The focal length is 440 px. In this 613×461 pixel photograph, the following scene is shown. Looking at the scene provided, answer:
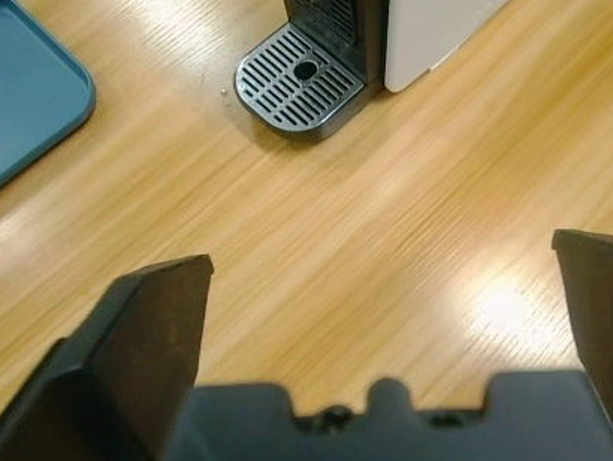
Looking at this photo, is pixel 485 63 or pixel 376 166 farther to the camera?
pixel 485 63

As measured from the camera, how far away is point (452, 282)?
1.028 ft

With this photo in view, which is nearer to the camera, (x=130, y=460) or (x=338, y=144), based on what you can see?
(x=130, y=460)

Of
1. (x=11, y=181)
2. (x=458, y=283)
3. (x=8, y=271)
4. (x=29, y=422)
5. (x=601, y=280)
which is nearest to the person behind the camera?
(x=29, y=422)

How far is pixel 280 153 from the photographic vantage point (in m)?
0.37

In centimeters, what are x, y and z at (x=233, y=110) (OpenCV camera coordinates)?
(-5.6, -9.5, 38.6)

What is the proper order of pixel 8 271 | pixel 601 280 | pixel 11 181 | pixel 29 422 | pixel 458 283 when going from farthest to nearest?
1. pixel 11 181
2. pixel 8 271
3. pixel 458 283
4. pixel 601 280
5. pixel 29 422

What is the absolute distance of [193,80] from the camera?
1.312 ft

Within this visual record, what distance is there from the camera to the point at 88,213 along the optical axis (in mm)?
363

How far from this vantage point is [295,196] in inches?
13.87

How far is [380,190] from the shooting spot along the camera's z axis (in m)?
0.35

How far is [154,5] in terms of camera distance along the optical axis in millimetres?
433

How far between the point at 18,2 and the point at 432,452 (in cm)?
50.7

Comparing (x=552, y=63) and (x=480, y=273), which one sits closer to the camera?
(x=480, y=273)

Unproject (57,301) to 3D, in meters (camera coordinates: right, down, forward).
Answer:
(-0.173, 0.052, 0.339)

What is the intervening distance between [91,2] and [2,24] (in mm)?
76

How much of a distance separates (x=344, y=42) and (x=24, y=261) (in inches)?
10.94

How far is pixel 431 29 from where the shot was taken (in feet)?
1.11

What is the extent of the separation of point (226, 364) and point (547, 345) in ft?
0.75

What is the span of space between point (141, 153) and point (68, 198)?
6.2 centimetres

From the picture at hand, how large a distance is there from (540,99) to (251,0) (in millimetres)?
262

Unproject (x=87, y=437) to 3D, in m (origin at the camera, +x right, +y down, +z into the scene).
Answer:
(-0.038, 0.036, 0.079)

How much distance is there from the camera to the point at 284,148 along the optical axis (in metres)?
0.37
